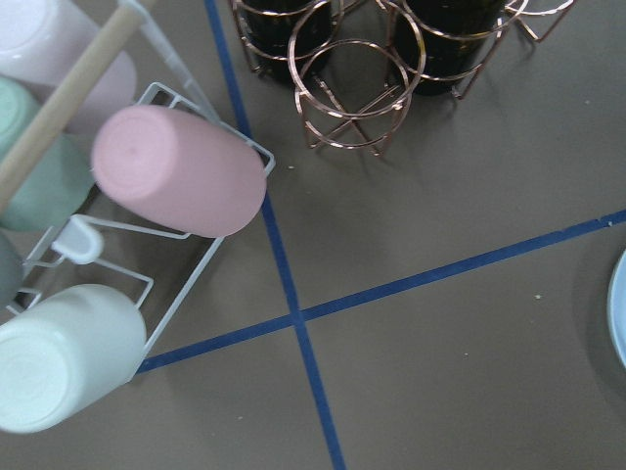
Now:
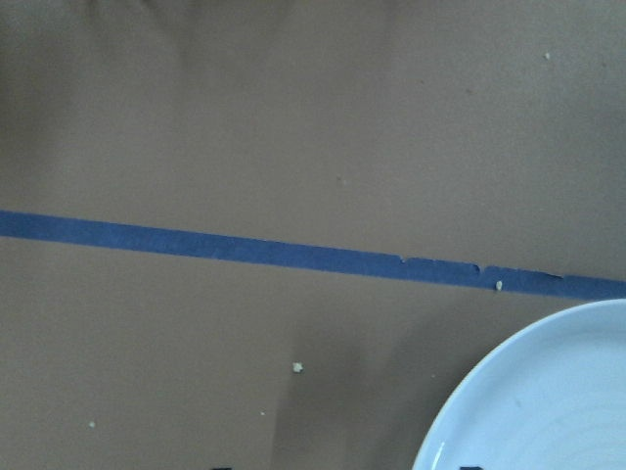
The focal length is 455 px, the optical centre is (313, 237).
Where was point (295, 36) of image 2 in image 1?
[494, 152]
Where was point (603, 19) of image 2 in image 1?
out of view
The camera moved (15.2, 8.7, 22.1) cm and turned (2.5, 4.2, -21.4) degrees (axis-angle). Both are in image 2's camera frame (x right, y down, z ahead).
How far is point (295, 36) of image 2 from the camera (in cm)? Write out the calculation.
Match in image 1: (494, 152)
Lens distortion: small
With the camera's turn undone = (494, 152) rotated by (-2.5, -4.2, 21.4) degrees = (471, 237)
Shift in y = 237 - 36 = 201 px
Pixels from centre = 237 - 237 = 0 px
Depth = (focal length * move down - pixels from centre * move ahead) / shift = (455 * 8.7 - 0 * 22.1) / 201 = (3958.5 - 0) / 201 = 3958.5 / 201 = 19.7 cm
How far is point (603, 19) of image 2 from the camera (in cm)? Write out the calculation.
Match in image 1: out of view, so can't triangulate
Depth by eye: about 21.2 cm
